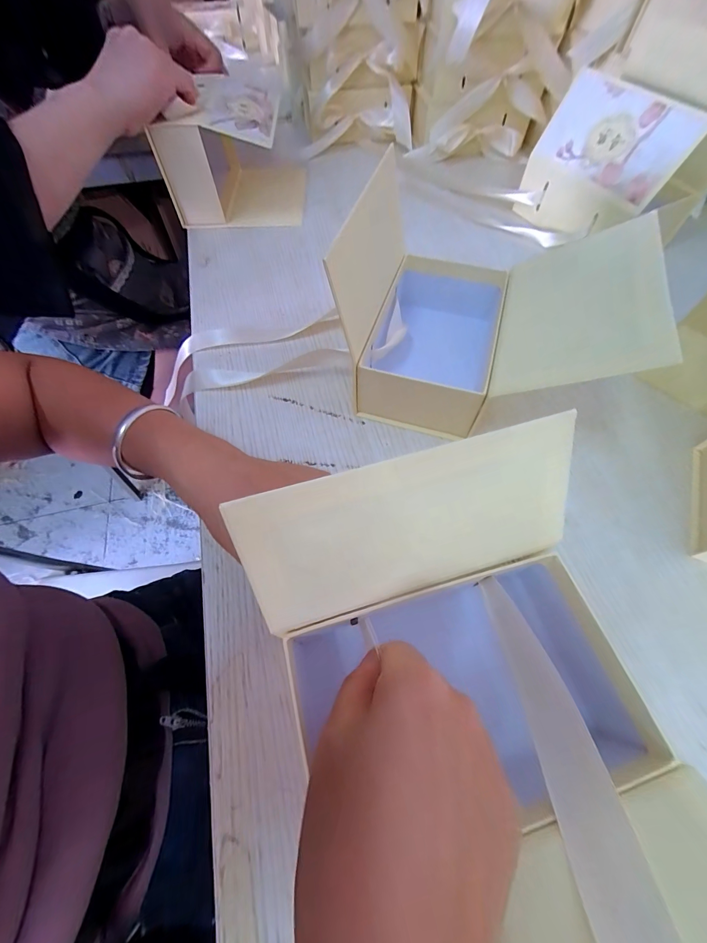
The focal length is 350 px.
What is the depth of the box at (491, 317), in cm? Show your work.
Endpoints: (330, 287), (668, 287)
Real span ≈ 27.0 cm
Span in pixels = 668 - 330 = 338 px
Distance = focal length * real span / span in pixels = 350 * 27.0 / 338 = 28.0 cm
